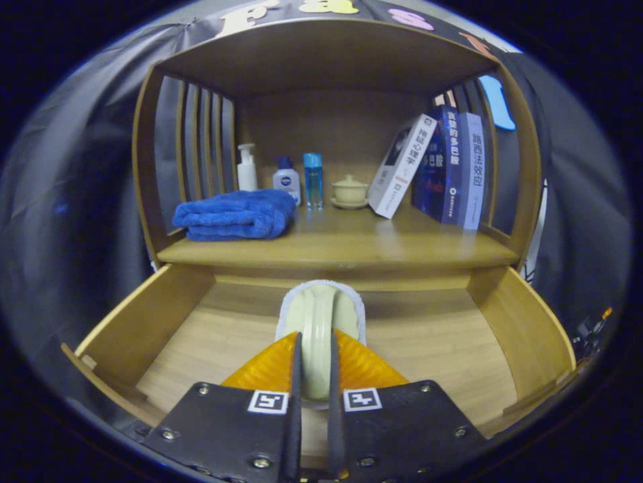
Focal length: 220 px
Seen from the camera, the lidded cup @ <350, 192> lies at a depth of 442 mm.
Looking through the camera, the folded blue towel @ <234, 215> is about 277 mm away.
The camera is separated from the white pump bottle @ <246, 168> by 461 mm.
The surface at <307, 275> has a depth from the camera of 367 mm.
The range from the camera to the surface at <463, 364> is 192 mm.
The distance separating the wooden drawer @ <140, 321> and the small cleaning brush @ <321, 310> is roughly 243 mm.
